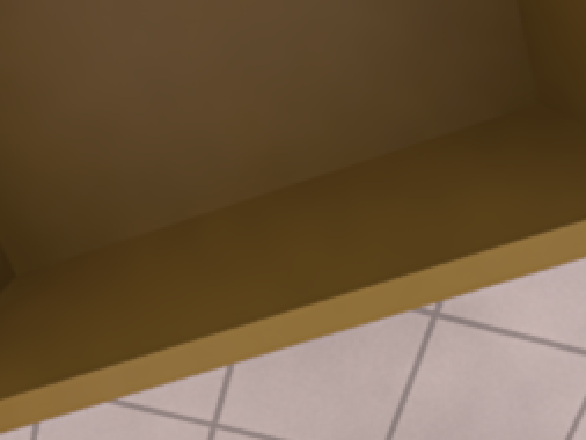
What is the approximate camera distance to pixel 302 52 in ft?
0.474

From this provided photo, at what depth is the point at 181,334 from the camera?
0.098 meters

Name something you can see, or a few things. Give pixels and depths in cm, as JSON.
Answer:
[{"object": "bin", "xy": [174, 96], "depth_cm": 14.6}]

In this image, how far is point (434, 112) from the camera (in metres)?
0.148

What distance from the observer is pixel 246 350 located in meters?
0.095

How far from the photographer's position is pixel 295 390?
0.551 feet

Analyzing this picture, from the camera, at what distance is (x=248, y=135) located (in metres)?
0.149

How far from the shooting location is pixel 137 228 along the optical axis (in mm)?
154
